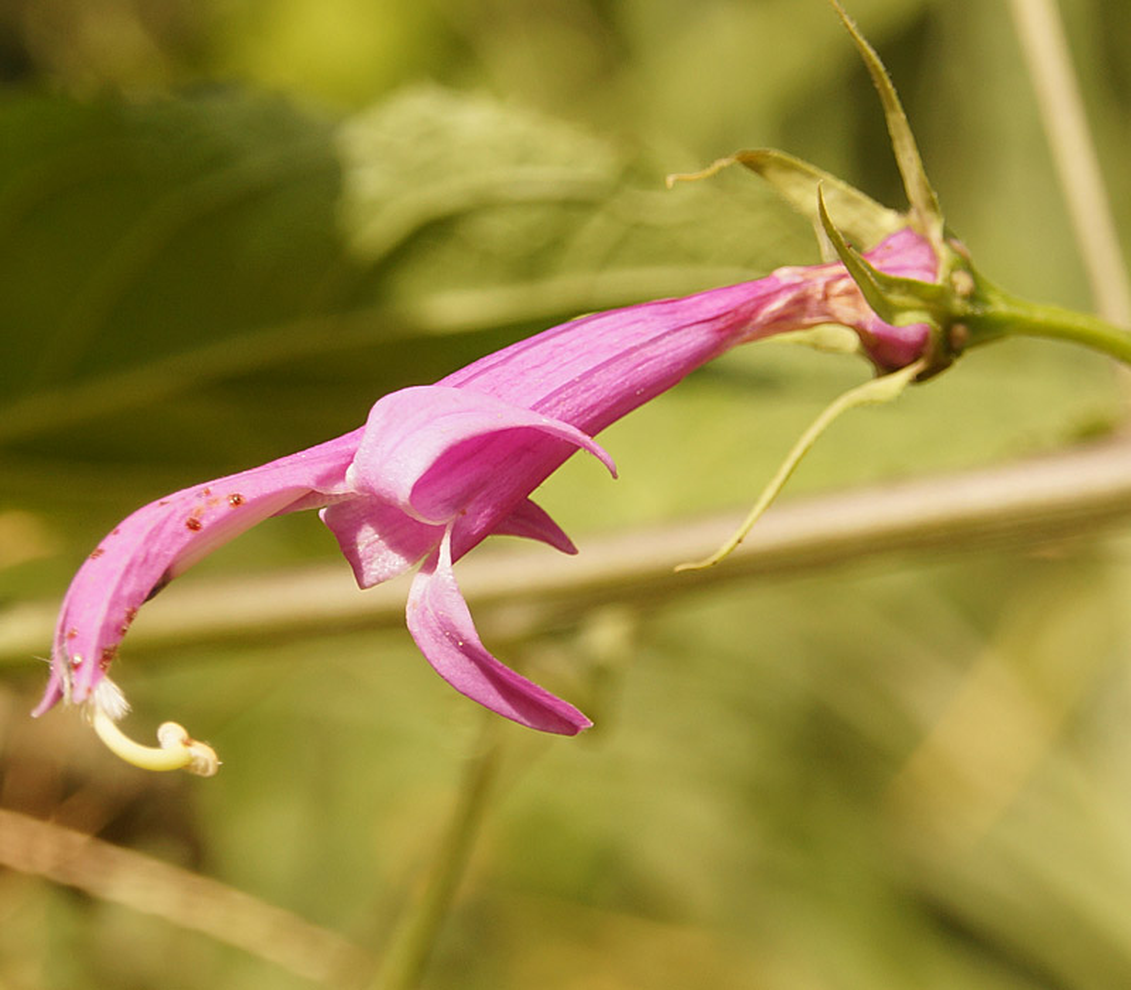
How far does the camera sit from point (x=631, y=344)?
7 cm
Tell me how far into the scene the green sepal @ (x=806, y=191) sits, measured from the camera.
8 cm
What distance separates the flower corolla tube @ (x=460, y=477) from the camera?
7 cm
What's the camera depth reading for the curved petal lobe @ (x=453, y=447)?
7 cm
